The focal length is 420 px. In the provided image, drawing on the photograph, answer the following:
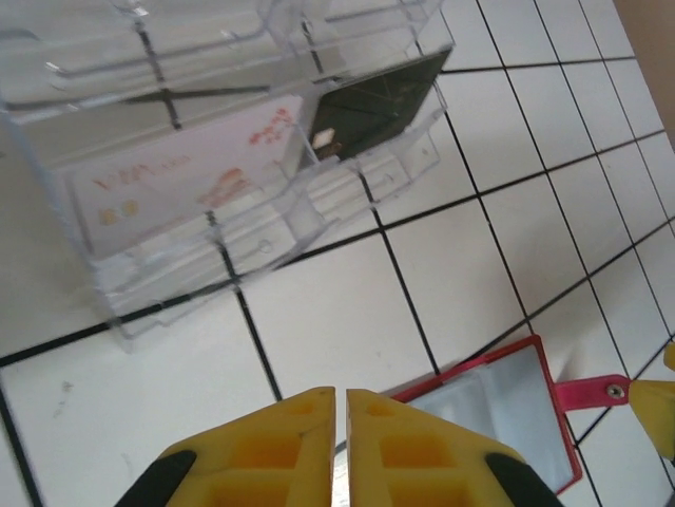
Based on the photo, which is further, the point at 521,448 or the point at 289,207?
the point at 521,448

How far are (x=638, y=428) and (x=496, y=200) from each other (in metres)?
0.24

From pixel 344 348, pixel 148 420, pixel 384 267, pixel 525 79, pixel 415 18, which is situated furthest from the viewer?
pixel 525 79

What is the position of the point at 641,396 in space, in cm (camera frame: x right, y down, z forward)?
(16.1, 7.4, 21.7)

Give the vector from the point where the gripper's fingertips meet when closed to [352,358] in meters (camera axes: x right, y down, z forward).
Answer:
(0.008, 0.022, 0.137)

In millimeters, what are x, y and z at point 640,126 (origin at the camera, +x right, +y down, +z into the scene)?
(362, -154, 490)

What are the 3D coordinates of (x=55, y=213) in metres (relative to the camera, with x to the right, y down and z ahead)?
(-0.118, -0.018, 0.174)

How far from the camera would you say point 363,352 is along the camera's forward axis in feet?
0.77

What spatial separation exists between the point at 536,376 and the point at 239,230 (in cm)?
22.9

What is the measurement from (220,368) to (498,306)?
20.0cm

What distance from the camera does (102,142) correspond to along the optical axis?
0.19 m

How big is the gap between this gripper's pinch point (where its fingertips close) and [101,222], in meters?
0.10

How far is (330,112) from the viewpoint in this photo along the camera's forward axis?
179mm

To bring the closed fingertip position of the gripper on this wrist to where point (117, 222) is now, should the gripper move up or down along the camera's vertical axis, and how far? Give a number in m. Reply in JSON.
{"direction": "up", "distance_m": 0.046}

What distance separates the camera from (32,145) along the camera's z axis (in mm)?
176

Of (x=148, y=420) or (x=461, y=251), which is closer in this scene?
(x=148, y=420)

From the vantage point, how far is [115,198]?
0.13 m

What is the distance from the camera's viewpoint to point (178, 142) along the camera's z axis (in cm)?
13.3

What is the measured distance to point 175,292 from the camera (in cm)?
19.2

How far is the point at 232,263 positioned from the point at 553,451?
0.829 feet

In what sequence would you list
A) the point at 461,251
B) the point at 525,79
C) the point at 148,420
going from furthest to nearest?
the point at 525,79 > the point at 461,251 > the point at 148,420

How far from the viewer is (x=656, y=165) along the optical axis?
0.49 m

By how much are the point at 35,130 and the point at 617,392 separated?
376mm

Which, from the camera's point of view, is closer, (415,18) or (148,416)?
(148,416)

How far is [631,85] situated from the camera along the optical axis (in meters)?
0.50

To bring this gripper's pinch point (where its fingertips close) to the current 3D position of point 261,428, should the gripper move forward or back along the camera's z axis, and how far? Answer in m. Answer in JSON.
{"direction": "back", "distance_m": 0.022}

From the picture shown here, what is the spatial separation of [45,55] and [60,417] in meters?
0.16
